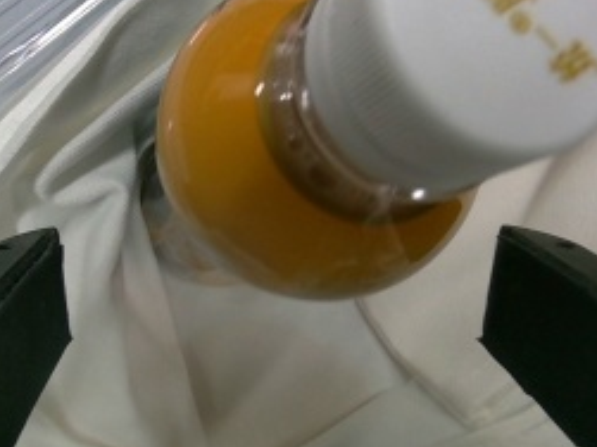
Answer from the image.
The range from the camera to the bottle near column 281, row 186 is 8 cm.
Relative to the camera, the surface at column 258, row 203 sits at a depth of 8 cm.
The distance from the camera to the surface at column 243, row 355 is 21 cm.
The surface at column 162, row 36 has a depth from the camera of 12 cm.
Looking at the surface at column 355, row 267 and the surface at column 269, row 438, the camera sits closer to the surface at column 355, row 267.
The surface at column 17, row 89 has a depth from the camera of 18 cm.
